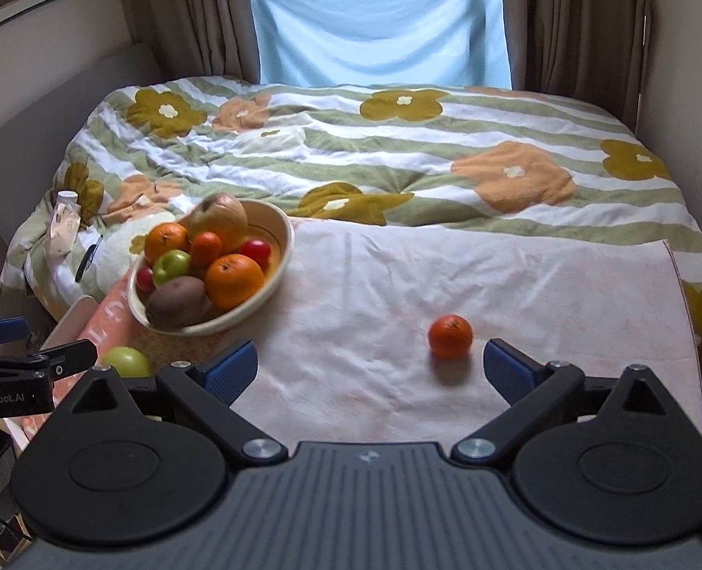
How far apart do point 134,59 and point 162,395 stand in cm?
180.9

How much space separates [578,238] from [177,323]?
672 mm

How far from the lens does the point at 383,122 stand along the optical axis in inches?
38.56

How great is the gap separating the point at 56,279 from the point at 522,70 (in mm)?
1740

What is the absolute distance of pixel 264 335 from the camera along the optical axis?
33.3 cm

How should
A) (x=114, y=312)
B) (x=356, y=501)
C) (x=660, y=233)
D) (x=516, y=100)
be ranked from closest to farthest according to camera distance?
(x=356, y=501)
(x=114, y=312)
(x=660, y=233)
(x=516, y=100)

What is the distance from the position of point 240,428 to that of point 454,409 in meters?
0.228

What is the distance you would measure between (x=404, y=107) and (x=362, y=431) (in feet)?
3.267

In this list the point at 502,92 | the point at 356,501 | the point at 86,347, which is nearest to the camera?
the point at 356,501

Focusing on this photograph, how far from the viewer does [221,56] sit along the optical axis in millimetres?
1349

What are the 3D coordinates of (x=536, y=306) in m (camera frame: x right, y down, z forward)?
(0.171, 0.022, 0.307)

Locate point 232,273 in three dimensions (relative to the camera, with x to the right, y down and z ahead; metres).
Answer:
(-0.109, -0.010, 0.325)

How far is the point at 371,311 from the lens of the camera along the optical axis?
333mm

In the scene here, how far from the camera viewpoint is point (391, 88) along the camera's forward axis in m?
1.133

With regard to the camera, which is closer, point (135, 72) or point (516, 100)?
point (516, 100)

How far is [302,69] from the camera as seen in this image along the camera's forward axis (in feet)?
4.816

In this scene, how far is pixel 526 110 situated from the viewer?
922 mm

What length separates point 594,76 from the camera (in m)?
0.981

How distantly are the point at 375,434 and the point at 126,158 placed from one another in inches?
46.38

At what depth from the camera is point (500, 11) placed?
3.475 ft

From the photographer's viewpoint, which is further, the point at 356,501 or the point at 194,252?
the point at 194,252

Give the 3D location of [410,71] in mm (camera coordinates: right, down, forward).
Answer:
(247, -911, 1352)

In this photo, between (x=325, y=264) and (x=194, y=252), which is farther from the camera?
(x=325, y=264)
